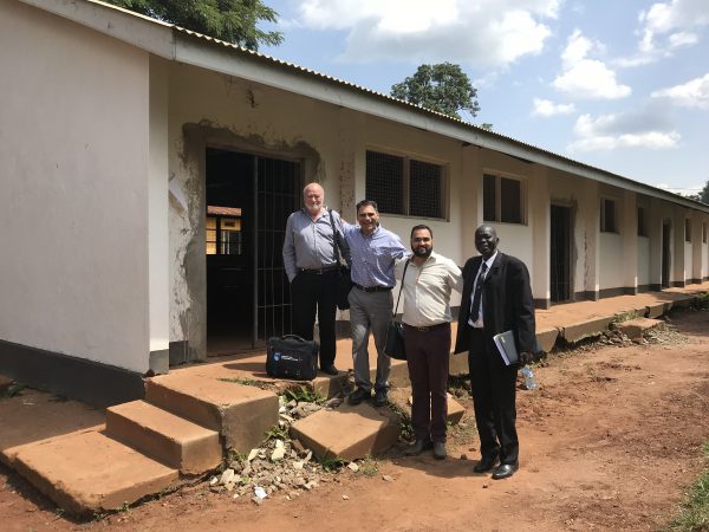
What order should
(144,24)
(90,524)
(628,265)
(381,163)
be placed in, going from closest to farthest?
(90,524) → (144,24) → (381,163) → (628,265)

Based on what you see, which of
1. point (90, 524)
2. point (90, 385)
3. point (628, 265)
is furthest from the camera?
point (628, 265)

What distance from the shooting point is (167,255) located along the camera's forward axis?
5.43 meters

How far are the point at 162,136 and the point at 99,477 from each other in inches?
117

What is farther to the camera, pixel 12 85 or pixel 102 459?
pixel 12 85

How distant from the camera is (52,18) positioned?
621 centimetres

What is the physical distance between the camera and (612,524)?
3.61 metres

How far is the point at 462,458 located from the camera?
4871mm

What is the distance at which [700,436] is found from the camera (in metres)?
5.31

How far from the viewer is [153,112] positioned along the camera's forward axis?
5258 mm

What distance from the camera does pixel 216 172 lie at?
33.0ft

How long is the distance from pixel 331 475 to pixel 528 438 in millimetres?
2167

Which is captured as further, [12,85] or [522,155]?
[522,155]

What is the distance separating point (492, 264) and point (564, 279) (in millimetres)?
9429

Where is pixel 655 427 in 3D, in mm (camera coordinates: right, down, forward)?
(2961, 1588, 5684)

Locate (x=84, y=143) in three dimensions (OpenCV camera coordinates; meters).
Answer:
(-2.73, -1.24, 5.85)

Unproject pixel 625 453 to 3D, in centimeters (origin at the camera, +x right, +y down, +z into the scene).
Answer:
(234, 161, 497)

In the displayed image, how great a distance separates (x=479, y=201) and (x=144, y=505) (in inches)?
294

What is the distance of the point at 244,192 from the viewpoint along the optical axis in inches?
398

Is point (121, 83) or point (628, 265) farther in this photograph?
point (628, 265)

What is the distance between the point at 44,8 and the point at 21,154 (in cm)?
175

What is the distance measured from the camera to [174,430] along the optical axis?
4398mm

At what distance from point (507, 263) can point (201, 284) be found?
3282 mm
